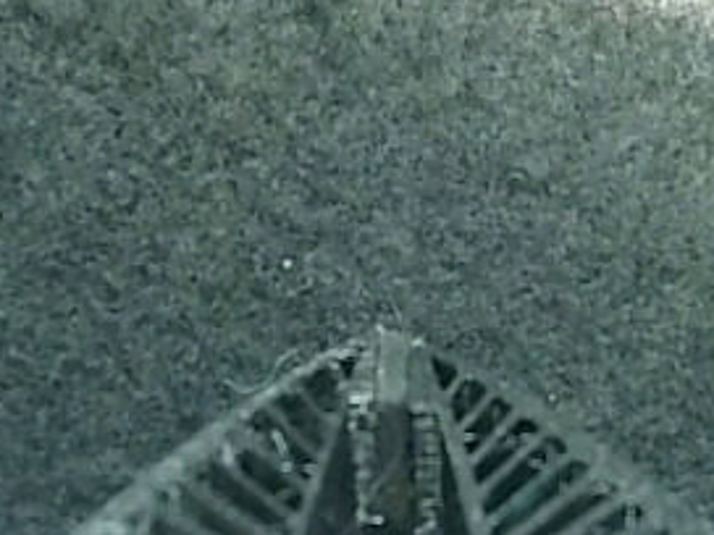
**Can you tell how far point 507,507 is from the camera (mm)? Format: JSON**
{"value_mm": 103}

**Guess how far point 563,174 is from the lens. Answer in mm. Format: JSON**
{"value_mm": 142}

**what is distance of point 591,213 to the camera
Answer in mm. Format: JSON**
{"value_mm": 141}

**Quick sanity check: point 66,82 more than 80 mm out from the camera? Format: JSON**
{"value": true}

